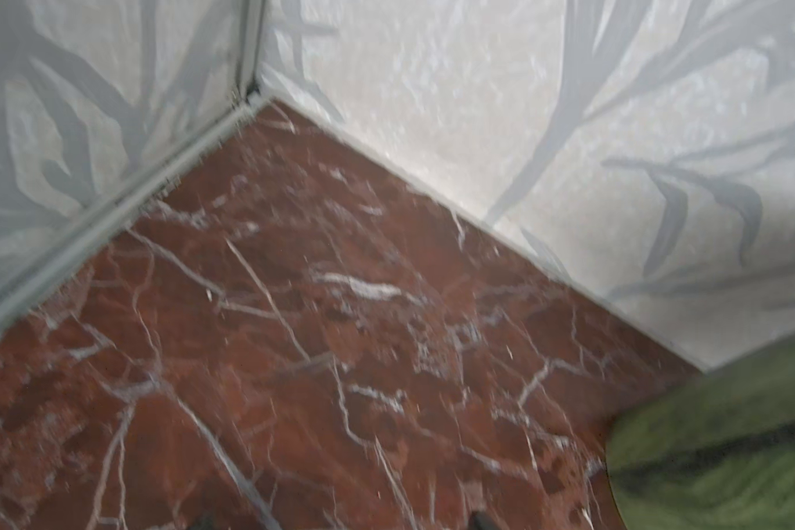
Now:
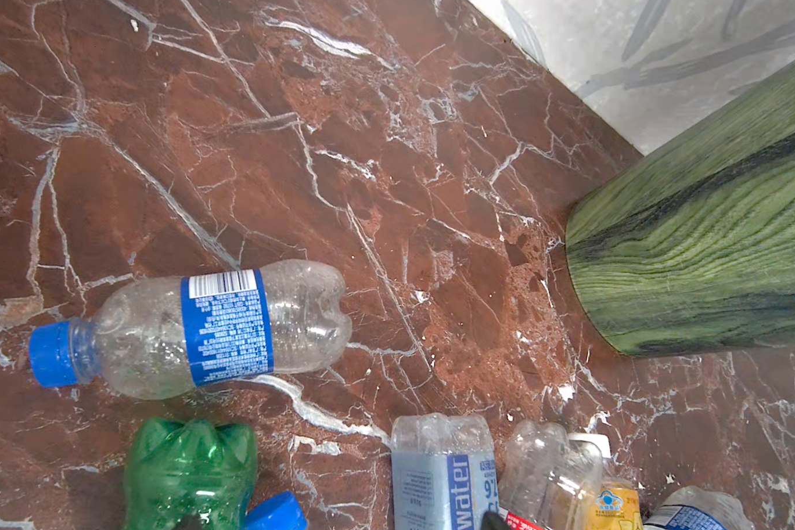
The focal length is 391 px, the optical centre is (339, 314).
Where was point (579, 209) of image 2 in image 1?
[617, 430]
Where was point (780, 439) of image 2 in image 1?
out of view
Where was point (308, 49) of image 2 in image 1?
[346, 296]
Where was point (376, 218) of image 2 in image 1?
[403, 451]
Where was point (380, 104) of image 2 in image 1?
[408, 337]
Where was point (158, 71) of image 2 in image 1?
[221, 330]
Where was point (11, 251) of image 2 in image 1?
[79, 506]
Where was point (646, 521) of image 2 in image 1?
out of view
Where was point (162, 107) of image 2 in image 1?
[221, 361]
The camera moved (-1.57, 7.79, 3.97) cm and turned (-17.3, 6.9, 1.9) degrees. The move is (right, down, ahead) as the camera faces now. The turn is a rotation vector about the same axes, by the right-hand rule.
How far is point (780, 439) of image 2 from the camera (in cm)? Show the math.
Match in image 1: out of view, so can't triangulate
Depth ≈ 51.4 cm
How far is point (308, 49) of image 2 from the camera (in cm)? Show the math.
Match in image 1: (346, 296)
Lens distortion: small, but non-square pixels can throw off triangulation
Depth ≈ 33.8 cm
